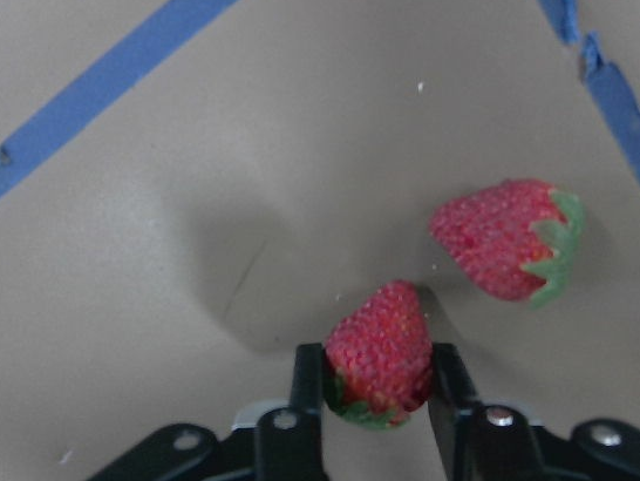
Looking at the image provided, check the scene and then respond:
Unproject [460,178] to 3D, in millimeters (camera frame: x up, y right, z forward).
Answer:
(17, 38, 149)

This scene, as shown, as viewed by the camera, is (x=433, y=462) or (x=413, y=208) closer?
(x=413, y=208)

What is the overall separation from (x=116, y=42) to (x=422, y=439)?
14.3cm

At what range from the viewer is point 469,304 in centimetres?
15.9

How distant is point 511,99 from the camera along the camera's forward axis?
0.472 ft

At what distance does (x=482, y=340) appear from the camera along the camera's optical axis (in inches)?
6.39

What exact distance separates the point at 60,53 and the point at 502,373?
151 mm

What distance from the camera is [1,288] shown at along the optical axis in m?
0.15

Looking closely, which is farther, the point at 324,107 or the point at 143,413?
the point at 143,413

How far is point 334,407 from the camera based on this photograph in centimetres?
14.2

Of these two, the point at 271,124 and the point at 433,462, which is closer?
the point at 271,124

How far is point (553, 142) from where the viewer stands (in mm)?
147

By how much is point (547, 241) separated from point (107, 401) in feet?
0.43

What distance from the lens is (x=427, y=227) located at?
0.15m

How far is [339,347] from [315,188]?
4.3cm

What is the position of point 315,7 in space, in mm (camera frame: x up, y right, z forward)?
(58, -1, 137)

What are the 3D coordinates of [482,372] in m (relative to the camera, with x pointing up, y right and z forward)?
(-0.040, 0.049, 0.165)

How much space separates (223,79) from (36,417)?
0.11 m

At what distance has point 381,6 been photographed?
137 millimetres

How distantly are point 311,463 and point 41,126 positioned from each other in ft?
0.36

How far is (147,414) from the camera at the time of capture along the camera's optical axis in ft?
0.54
